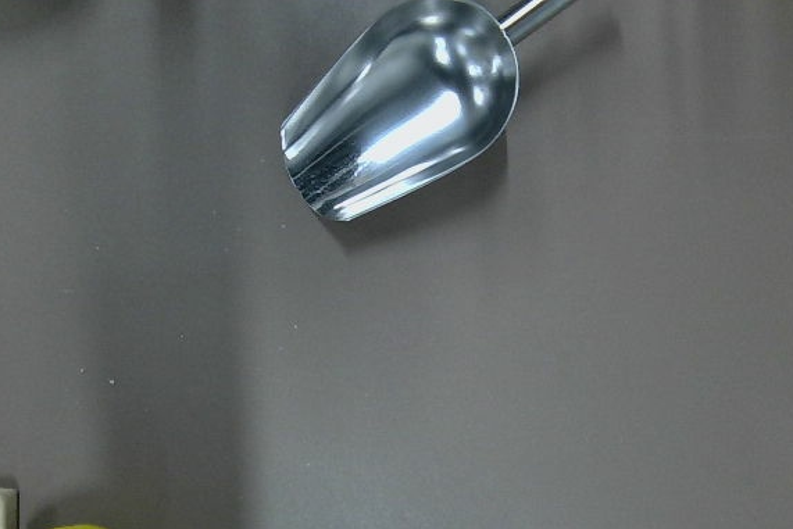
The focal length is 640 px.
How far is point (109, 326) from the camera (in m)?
0.399
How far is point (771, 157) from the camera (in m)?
0.411
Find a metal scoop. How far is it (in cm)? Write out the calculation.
Pixel: (402, 115)
Edge pixels: (371, 25), (485, 151)
Apparent span = sqrt((485 - 371)^2 + (151 - 25)^2) = 170 px
True span ≈ 9.7 cm
Depth = focal length * true span / apparent span = 640 * 9.7 / 170 = 36.5 cm
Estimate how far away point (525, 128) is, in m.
0.406
